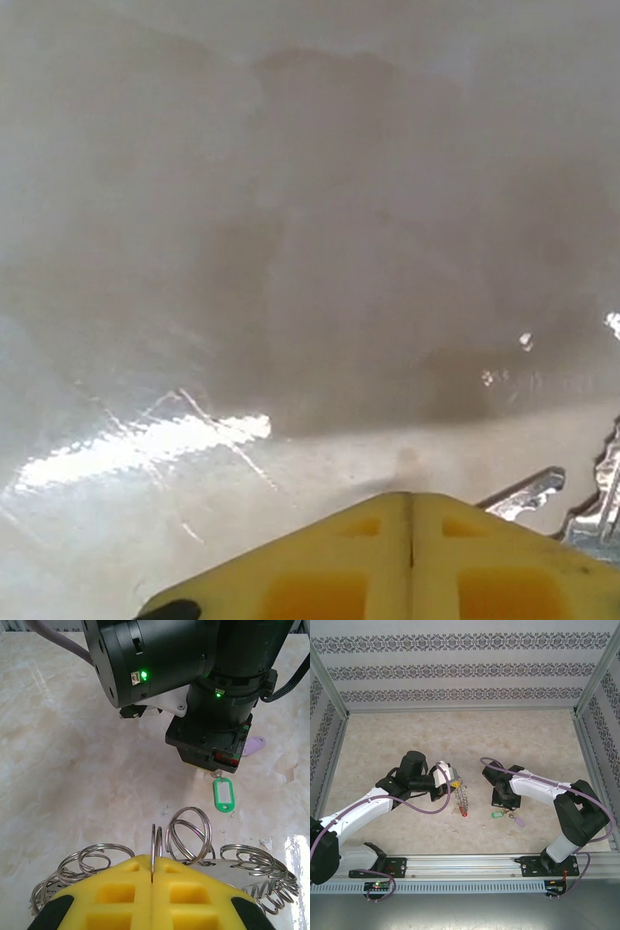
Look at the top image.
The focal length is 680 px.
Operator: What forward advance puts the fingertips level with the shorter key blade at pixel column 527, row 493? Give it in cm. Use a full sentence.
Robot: Along where the gripper points, the separation between its tips and the shorter key blade at pixel column 527, row 493 is 1.9 cm.
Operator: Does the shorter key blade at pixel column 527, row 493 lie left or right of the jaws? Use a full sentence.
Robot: Relative to my fingers, the shorter key blade at pixel column 527, row 493 is on my right.
